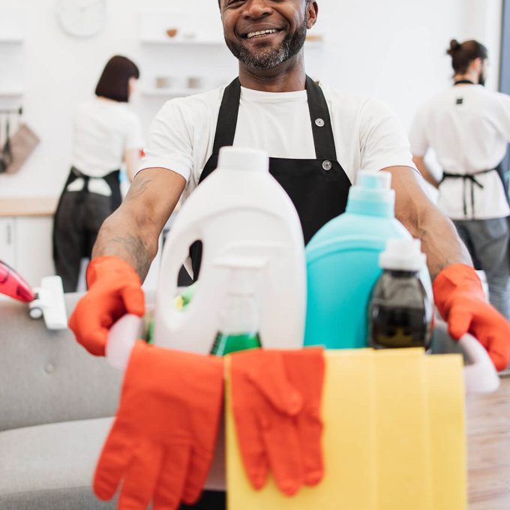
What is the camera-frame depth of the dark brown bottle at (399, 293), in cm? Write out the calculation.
Edge pixels: (398, 239), (400, 348)
True size across the view ≈ 11.5 cm
Size in pixels = √((400 − 398)² + (348 − 239)²) = 109 px
Focal length ≈ 700 px
Distance from the camera = focal length × true size ÷ size in pixels = 700 × 11.5 ÷ 109 = 73.9 cm
